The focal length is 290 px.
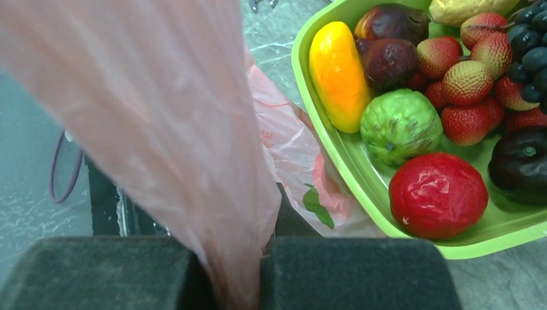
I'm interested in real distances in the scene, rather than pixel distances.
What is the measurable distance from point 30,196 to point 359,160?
52.7 cm

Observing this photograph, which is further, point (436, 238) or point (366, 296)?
point (436, 238)

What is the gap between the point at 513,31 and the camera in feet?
0.740

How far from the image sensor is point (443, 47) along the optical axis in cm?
25.8

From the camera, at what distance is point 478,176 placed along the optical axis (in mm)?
225

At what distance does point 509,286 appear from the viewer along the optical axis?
242 millimetres

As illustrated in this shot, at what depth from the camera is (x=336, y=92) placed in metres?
0.298

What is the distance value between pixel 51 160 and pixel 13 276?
1.921ft

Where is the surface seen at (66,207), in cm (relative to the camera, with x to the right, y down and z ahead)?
(-31.7, 7.9, 45.0)

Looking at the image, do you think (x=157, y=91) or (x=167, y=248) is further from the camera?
(x=157, y=91)

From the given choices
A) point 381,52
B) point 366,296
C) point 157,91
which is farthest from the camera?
point 381,52

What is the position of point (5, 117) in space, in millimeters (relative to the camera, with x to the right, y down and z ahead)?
(-546, -77, 600)

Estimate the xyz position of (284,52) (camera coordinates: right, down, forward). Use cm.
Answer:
(1.6, -14.7, 41.6)

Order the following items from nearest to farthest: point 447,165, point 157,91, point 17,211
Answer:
point 157,91, point 447,165, point 17,211

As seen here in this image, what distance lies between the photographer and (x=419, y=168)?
0.777 ft

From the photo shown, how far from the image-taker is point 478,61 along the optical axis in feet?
0.804

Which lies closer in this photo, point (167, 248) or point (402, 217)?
point (167, 248)

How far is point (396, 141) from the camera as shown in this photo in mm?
255

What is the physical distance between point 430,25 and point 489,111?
0.429 feet

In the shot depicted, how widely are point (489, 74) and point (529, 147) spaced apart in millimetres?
65

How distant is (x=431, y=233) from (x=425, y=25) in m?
0.220

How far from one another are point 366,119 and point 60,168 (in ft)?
1.612

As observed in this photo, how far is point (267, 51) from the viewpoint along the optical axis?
428 millimetres
